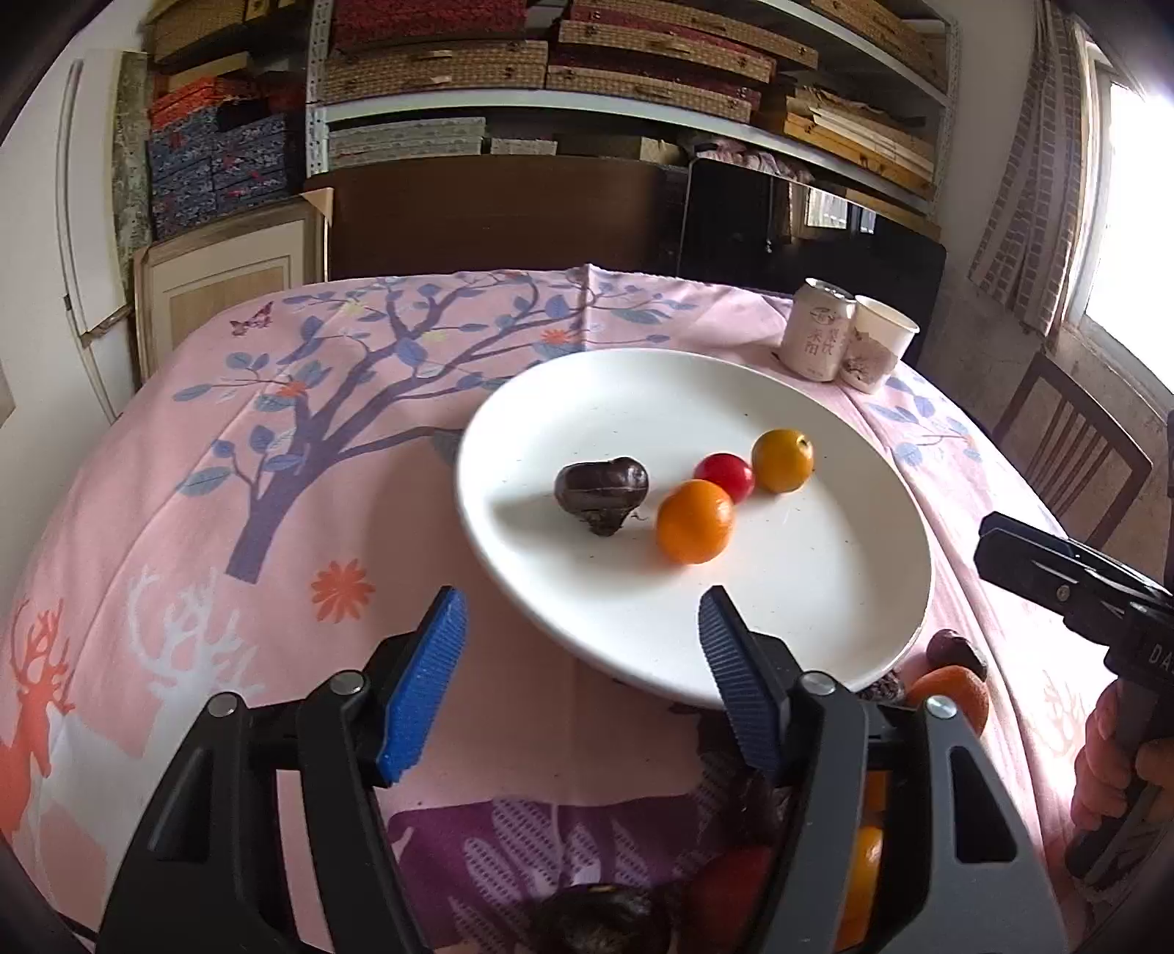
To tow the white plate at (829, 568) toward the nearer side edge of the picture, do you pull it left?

No

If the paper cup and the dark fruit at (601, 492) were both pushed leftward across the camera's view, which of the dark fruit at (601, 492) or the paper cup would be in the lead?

The dark fruit

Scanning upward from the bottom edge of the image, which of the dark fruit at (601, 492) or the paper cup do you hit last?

The paper cup

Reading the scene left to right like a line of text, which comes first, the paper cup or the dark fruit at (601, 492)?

The dark fruit

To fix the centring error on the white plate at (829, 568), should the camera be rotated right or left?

Right

